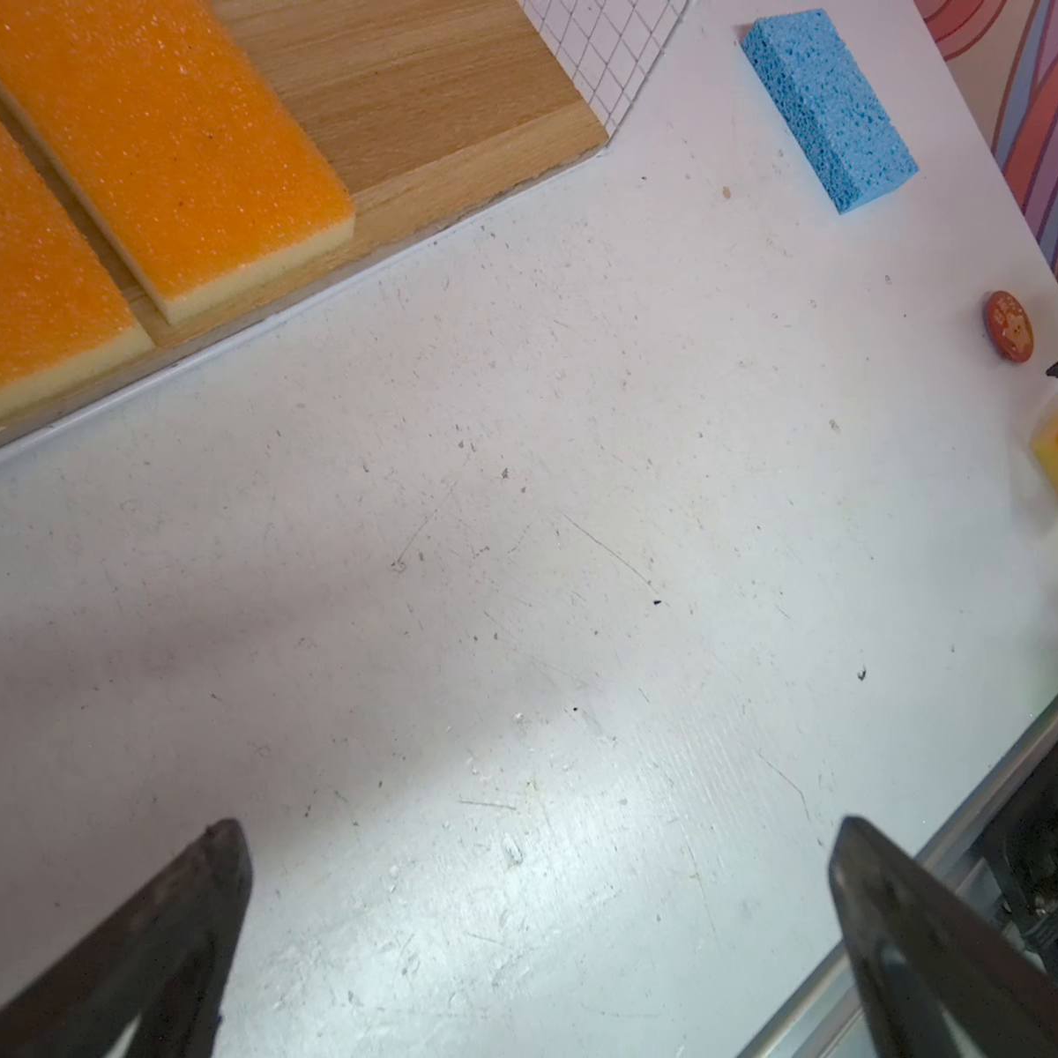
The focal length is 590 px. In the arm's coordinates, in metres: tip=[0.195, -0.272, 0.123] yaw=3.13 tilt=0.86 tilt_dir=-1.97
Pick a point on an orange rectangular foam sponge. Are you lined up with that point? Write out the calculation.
Orange rectangular foam sponge: pixel (212, 192)
Where the gripper would land if lowered straight down: (390, 793)
Offset right in the picture ≈ -0.075 m
Offset up in the picture ≈ 0.168 m
Picture right, in the arm's axes = (cos(yaw), sin(yaw)) = (cos(3.13), sin(3.13)) = (-1.000, 0.012)
Picture up, in the arm's axes = (-sin(yaw), cos(yaw)) = (-0.012, -1.000)
Move = offset right × picture right + offset up × picture up = -0.075 × (-1.000, 0.012) + 0.168 × (-0.012, -1.000) = (0.073, -0.169) m
New position = tip + move = (0.195, -0.272) + (0.073, -0.169) = (0.268, -0.441) m
Distance to move = √(0.073² + (-0.169)²) = 0.184 m
Lined up (within 0.02 m)? 0.184 ≥ 0.02, so no
